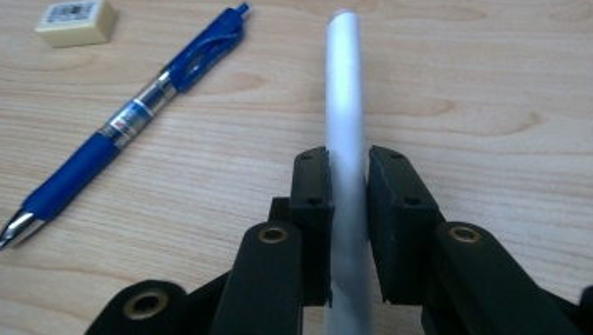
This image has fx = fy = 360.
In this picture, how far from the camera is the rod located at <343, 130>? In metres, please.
0.107 metres
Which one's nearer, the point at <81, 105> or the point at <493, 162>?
the point at <493, 162>
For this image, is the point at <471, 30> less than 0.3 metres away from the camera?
yes
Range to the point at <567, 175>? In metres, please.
0.128 metres
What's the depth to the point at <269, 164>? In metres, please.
0.146 metres
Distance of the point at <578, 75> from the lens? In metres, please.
0.148 metres
